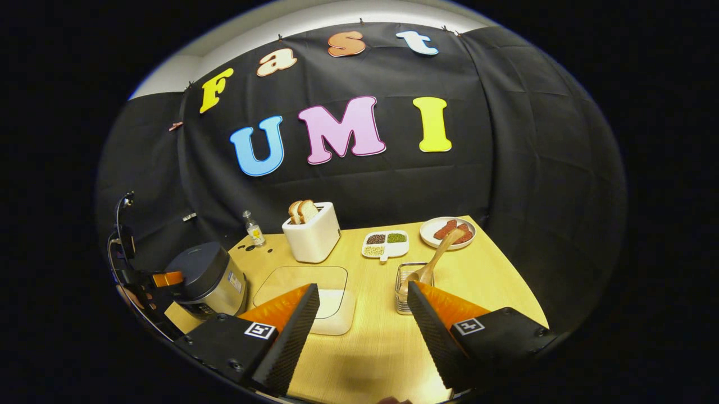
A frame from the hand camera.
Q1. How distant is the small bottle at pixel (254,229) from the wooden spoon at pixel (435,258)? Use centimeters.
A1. Looks like 73.9 cm.

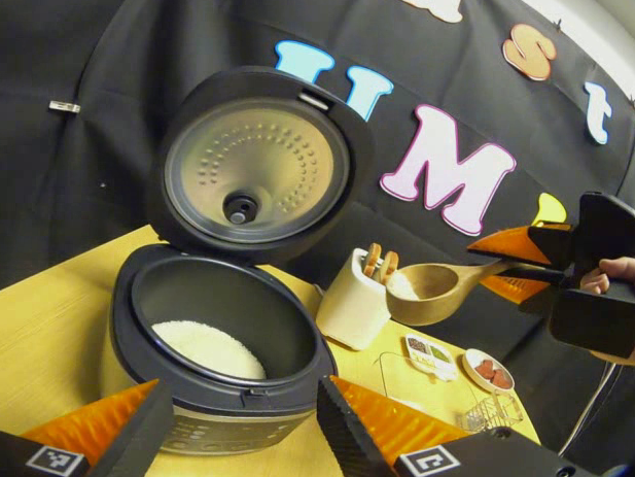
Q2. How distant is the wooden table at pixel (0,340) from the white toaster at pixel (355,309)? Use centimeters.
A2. Looks like 57.4 cm.

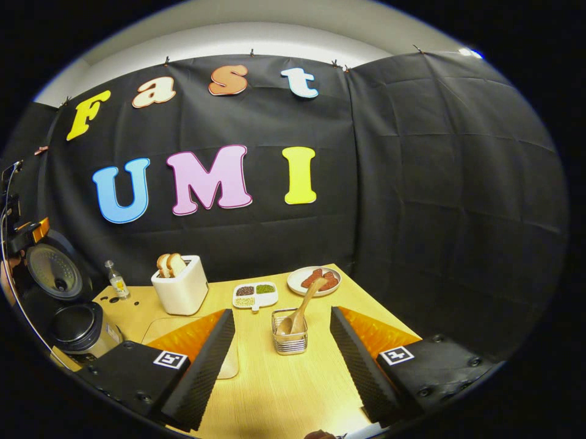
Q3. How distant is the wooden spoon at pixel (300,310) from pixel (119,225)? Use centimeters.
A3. Looks like 87.4 cm.

